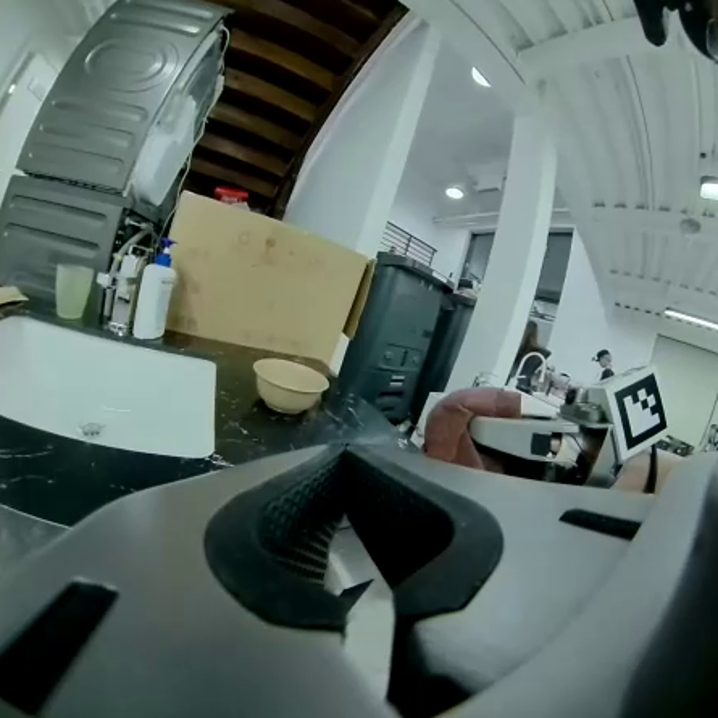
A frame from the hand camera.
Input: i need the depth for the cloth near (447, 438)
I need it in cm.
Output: Approximately 22.0 centimetres.
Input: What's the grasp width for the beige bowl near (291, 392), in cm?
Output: Approximately 9.3 centimetres.
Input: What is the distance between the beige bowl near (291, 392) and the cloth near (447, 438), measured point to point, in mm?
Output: Approximately 204 millimetres.
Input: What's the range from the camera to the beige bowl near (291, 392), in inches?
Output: Approximately 12.8 inches.
